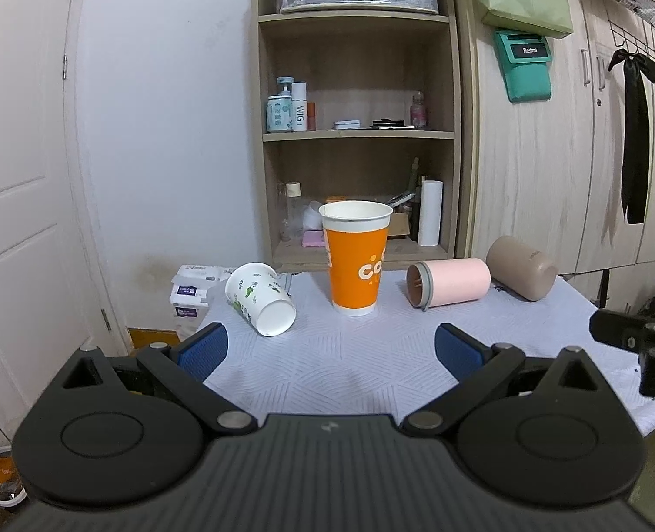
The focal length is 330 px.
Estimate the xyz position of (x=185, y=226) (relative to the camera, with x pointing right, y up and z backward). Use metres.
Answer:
(-0.549, 0.148, -1.164)

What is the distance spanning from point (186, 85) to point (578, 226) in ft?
4.437

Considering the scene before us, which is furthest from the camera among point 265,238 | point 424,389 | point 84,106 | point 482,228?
point 84,106

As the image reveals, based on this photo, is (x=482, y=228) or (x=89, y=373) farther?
(x=482, y=228)

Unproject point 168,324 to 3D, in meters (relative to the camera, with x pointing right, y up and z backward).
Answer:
(-0.732, -0.277, -1.352)

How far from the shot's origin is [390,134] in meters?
0.705

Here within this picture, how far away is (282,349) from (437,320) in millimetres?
201

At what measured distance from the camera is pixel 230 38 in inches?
34.78

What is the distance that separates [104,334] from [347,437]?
155.6 centimetres

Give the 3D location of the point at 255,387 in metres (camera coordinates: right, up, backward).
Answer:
(-0.072, -0.121, -0.302)

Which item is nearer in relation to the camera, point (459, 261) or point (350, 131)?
point (459, 261)

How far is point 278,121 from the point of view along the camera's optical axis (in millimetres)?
707

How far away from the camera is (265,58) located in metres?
0.693

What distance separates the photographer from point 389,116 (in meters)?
0.932

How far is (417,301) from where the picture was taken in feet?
1.419

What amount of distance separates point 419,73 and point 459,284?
0.786 m

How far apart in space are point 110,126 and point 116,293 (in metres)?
0.756

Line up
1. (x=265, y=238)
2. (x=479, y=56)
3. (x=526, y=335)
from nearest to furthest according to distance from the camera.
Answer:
(x=526, y=335) < (x=479, y=56) < (x=265, y=238)

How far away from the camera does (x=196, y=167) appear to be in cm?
107.4

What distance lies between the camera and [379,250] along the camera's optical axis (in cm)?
39.0

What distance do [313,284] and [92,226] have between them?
1176 millimetres

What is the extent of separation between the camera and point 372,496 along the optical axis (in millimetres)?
40

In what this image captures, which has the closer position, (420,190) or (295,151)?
(420,190)
